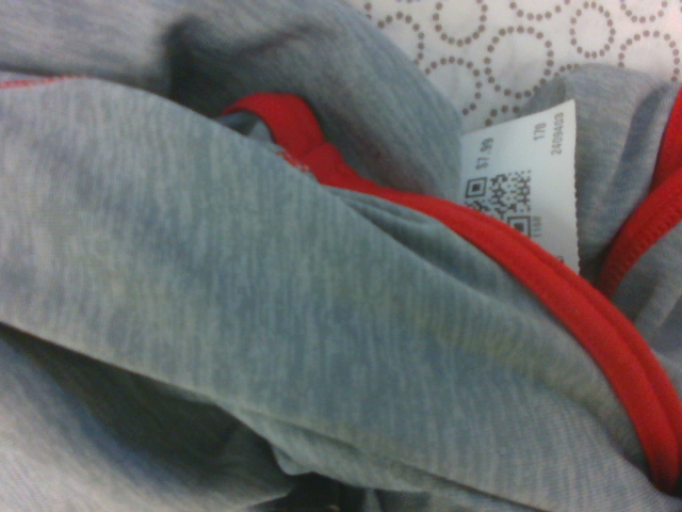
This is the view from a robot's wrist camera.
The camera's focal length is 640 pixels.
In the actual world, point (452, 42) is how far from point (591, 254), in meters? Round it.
About 0.06 m.
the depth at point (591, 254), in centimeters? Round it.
Somewhere near 15 cm.
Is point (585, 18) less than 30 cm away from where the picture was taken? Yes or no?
yes
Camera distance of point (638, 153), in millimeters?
154 mm, roughly.
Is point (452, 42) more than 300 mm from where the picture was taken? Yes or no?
no
